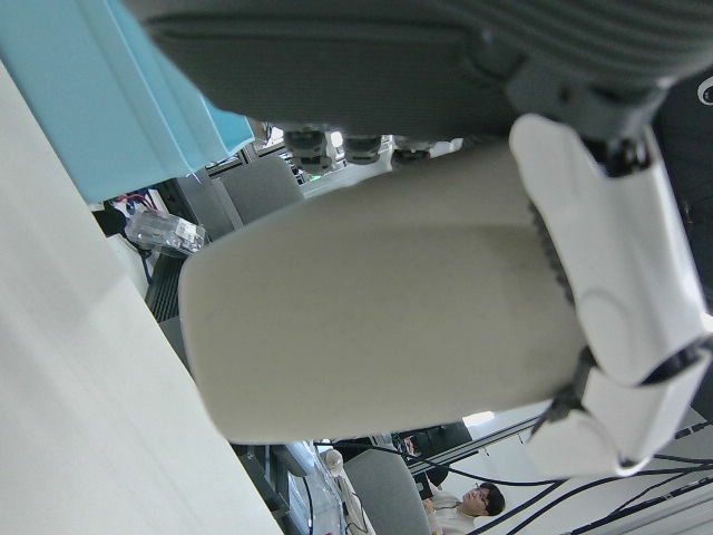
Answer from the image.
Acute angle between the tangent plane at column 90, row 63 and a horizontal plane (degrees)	86
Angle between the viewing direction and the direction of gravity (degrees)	88
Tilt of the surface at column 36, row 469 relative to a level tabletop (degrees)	0
